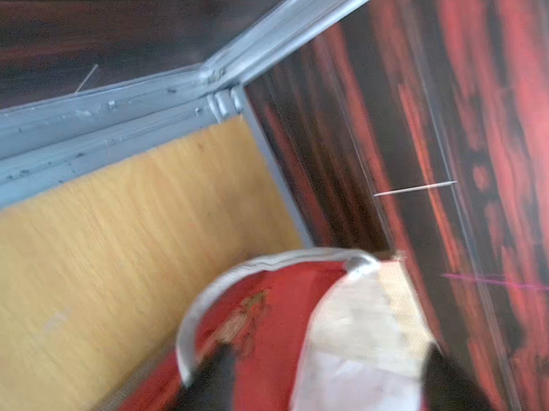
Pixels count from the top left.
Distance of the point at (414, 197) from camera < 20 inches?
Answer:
Yep.
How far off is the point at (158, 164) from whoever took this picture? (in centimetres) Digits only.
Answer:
38.5
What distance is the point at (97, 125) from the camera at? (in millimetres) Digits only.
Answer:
370
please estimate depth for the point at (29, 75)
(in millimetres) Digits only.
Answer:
256
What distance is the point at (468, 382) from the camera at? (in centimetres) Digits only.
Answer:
7.1
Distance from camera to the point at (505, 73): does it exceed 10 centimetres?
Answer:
Yep.
